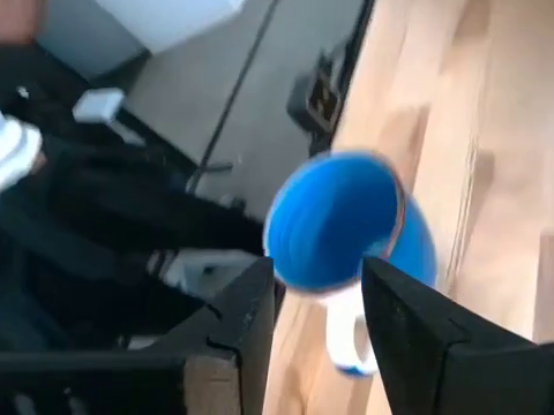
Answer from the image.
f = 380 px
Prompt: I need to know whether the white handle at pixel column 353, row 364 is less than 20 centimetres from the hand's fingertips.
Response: Yes

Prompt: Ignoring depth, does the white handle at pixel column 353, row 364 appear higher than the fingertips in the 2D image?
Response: No

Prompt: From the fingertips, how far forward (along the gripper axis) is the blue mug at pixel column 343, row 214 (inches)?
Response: 5.8 inches

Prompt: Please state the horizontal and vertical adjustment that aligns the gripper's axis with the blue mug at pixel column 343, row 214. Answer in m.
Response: 0.030 metres right, 0.039 metres down

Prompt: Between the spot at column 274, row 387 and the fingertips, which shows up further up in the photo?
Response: The fingertips

